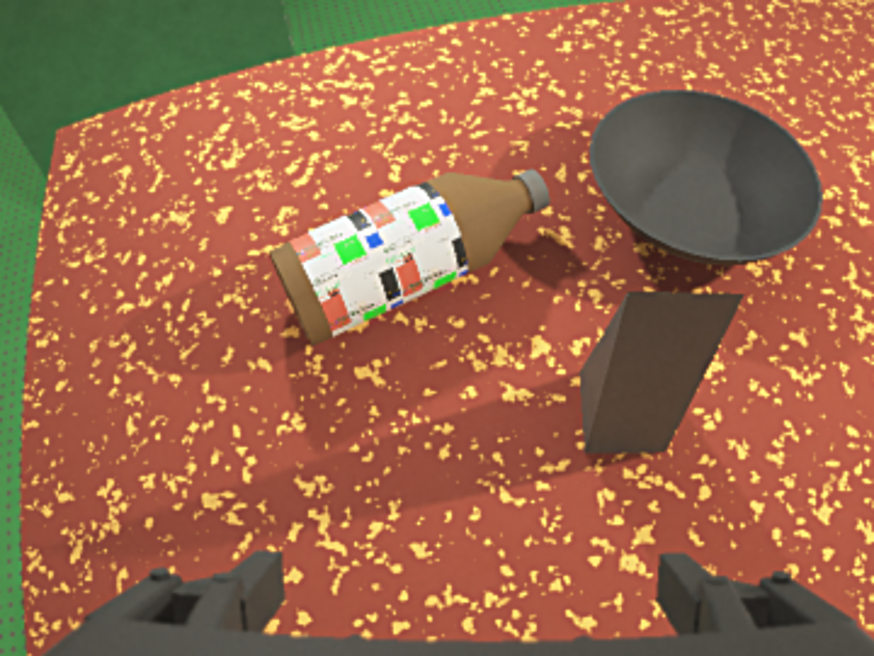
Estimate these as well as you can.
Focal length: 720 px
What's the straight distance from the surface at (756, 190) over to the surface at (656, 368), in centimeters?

27.3

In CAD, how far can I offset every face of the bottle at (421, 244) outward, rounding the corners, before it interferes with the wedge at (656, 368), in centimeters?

9.7

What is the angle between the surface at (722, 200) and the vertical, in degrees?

90

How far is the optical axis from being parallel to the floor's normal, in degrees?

33

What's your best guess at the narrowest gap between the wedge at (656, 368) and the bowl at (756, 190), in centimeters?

7.7

